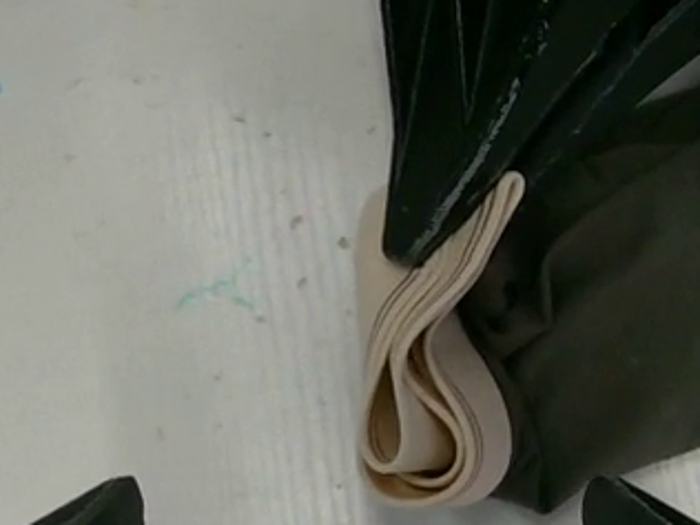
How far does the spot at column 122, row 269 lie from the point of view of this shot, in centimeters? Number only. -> 26.2
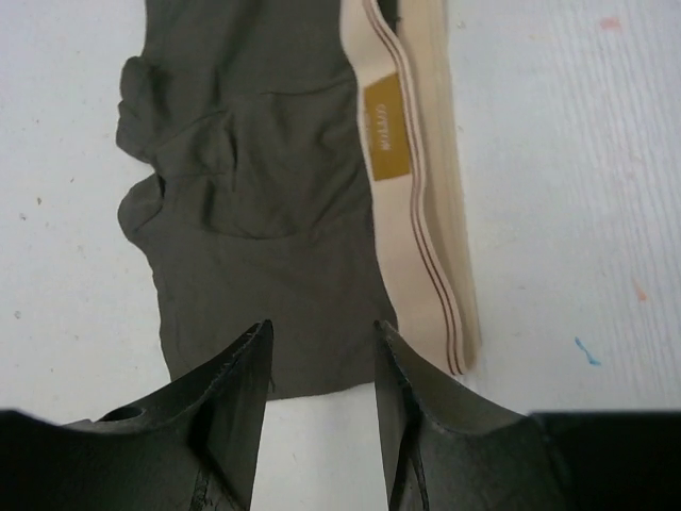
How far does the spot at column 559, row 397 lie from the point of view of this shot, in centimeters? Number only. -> 20.6
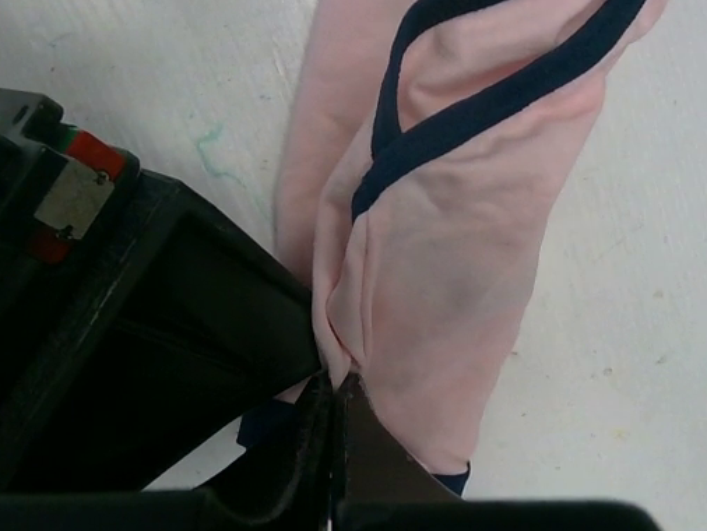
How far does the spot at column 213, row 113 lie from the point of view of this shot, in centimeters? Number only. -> 15.9
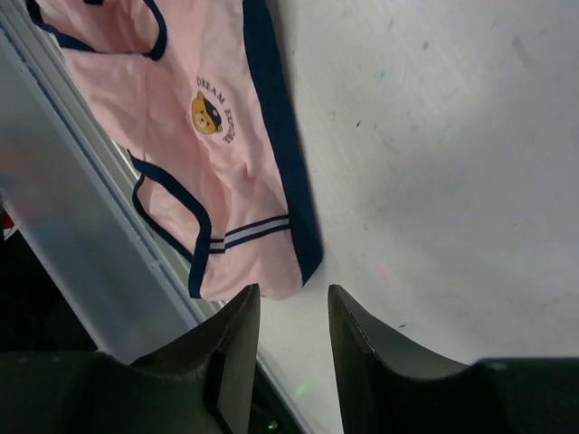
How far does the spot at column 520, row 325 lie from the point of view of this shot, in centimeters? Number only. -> 15.4
